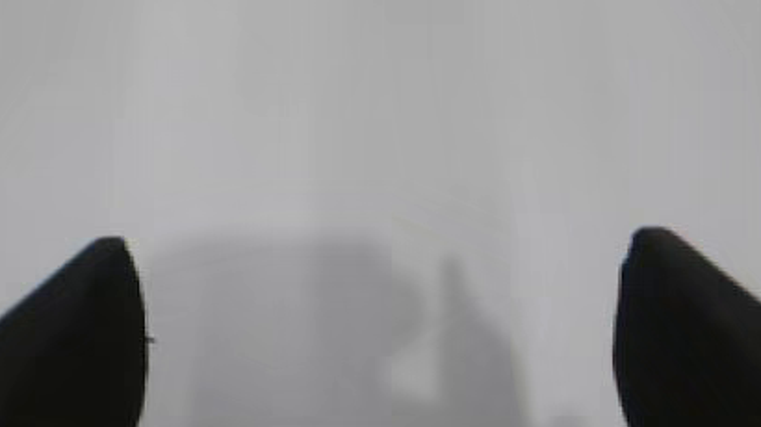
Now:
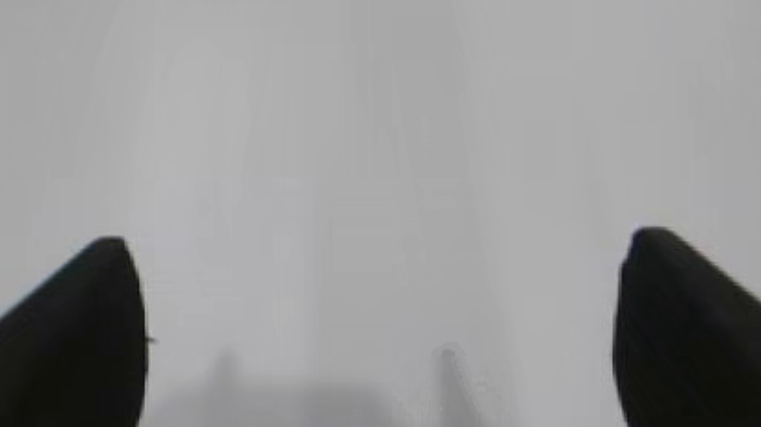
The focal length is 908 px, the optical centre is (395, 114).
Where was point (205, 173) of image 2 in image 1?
[199, 91]
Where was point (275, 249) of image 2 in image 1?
[275, 177]
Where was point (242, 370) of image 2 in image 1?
[239, 306]
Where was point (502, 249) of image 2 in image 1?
[516, 181]
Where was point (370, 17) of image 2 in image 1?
out of view
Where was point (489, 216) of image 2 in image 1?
[503, 144]
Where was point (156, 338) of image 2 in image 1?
[149, 271]
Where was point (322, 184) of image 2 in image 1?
[325, 106]
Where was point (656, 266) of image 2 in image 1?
on the gripper
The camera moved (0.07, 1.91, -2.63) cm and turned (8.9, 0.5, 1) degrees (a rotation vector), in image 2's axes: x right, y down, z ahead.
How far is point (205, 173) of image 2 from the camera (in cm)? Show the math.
Same point in image 1: (199, 91)
Lens distortion: small
With the camera's turn undone = (199, 91) rotated by (-8.9, -0.5, -1) degrees = (190, 236)
Parallax in y = 236 - 173 = 63 px
Pixels from centre = 236 - 114 = 122 px
Depth = (focal length * move down - pixels from centre * move ahead) / parallax = (908 * 1.91 - 122 * (-2.63)) / 63 = (1734.28 - (-320.86)) / 63 = 2055.14 / 63 = 32.6 cm
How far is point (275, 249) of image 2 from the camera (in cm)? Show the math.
Same point in image 1: (275, 177)
Lens distortion: small
With the camera's turn undone = (275, 177) rotated by (-8.9, -0.5, -1) degrees = (266, 324)
Parallax in y = 324 - 249 = 75 px
Pixels from centre = 324 - 114 = 210 px
Depth = (focal length * move down - pixels from centre * move ahead) / parallax = (908 * 1.91 - 210 * (-2.63)) / 75 = (1734.28 - (-552.3)) / 75 = 2286.58 / 75 = 30.5 cm
